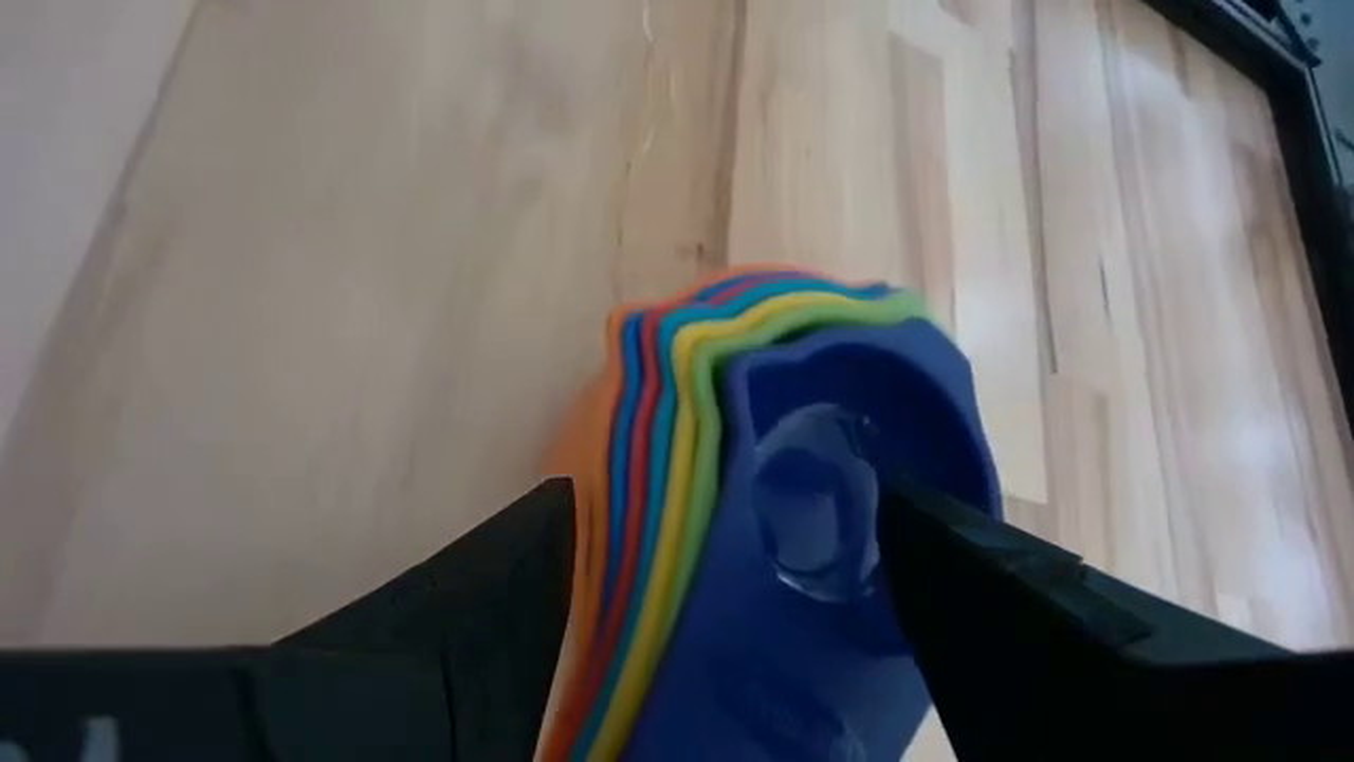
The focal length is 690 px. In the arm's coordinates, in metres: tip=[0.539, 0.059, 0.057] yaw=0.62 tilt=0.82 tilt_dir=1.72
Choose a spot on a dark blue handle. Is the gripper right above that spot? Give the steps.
Dark blue handle: at (849, 424)
Spot straight below the gripper: (737, 500)
Error right in the picture ~ 0.020 m
Error up in the picture ~ 0.014 m
Picture right, in the arm's axes = (cos(yaw), sin(yaw)) = (cos(0.62), sin(0.62)) = (0.814, 0.581)
Picture up, in the arm's axes = (-sin(yaw), cos(yaw)) = (-0.581, 0.814)
Move = error right * picture right + error up * picture up = 0.020 * (0.814, 0.581) + 0.014 * (-0.581, 0.814) = (0.008, 0.023) m
New position = tip + move = (0.539, 0.059) + (0.008, 0.023) = (0.547, 0.082) m
Length of the move = sqrt(0.008**2 + 0.023**2) = 0.024 m
Lined up (within 0.02 m)? 0.024 >= 0.02, so no
